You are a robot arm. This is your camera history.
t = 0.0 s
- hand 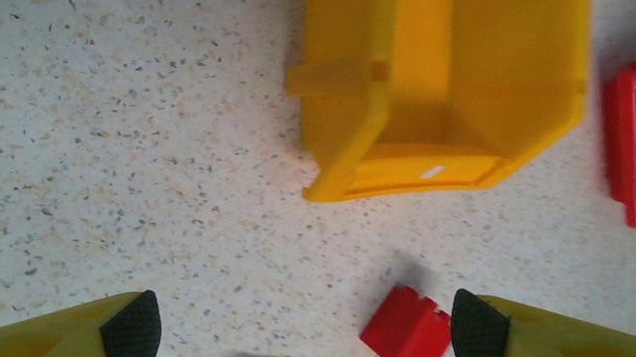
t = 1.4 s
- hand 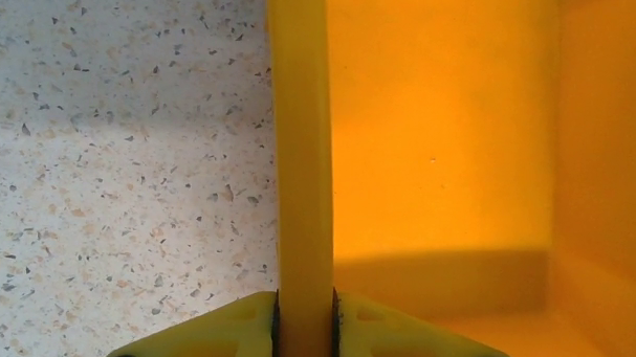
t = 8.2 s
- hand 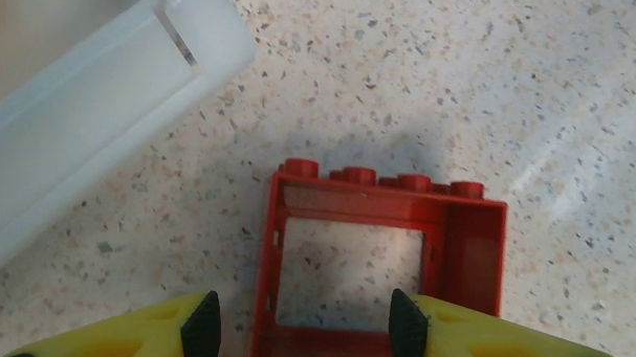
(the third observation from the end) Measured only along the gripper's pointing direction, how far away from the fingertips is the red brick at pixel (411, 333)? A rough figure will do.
9 cm.

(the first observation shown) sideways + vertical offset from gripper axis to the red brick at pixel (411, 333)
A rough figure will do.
6 cm to the right / 11 cm down.

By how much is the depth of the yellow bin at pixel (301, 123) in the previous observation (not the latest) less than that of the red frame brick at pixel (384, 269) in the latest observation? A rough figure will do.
6 cm.

